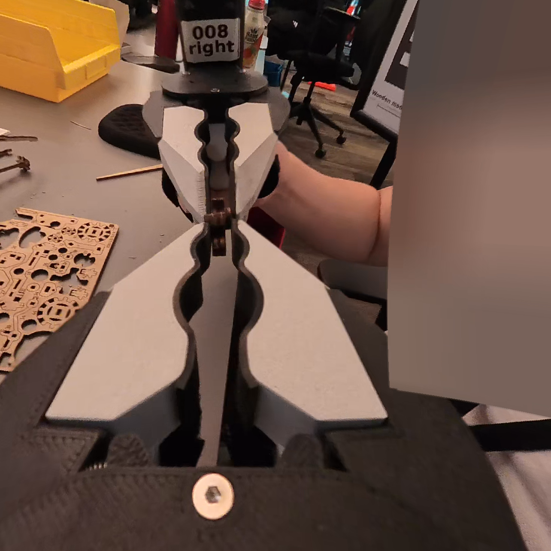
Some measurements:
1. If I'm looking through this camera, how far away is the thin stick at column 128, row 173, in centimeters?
39.3
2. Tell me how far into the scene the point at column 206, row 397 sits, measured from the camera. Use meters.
0.246
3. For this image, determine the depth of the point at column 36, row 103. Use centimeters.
44.1
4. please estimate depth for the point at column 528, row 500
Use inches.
9.1
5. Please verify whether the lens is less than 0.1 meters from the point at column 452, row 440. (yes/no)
Yes
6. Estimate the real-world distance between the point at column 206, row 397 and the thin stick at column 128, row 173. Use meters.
0.289
